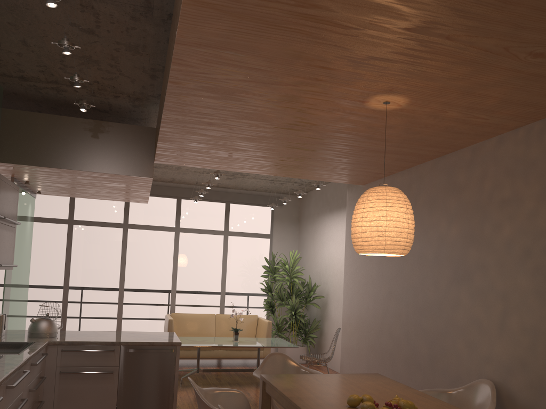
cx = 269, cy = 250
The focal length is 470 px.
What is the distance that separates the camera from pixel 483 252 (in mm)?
3829

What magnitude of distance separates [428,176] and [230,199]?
5.86 metres

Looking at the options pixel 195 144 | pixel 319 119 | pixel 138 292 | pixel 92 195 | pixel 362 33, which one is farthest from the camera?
pixel 138 292

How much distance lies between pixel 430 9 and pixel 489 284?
2.38 meters

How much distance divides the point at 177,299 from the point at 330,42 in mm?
7827

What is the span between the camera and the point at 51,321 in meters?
4.53

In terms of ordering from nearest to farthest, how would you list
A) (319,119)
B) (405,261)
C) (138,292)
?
(319,119) → (405,261) → (138,292)

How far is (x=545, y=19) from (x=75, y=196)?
6.39 m

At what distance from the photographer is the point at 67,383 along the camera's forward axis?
14.1 feet

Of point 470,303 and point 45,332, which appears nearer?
point 470,303

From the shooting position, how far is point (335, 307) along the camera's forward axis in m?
8.30

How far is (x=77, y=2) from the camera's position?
10.6 feet

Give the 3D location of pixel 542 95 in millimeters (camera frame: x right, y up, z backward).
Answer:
(1701, 966, -2937)

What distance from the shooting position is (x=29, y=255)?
265 inches

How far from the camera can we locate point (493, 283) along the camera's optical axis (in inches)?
146

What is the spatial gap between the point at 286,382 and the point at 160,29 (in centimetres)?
280

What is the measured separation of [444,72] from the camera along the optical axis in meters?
2.68

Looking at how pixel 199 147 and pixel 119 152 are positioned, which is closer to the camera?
pixel 199 147

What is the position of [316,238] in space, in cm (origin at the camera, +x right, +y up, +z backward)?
(93, 23, -937)

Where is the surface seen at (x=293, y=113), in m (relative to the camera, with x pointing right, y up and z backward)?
(0.18, 1.01, -3.48)

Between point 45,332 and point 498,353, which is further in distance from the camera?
point 45,332

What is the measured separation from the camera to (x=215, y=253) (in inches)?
389

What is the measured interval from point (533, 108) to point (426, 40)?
1.28 m
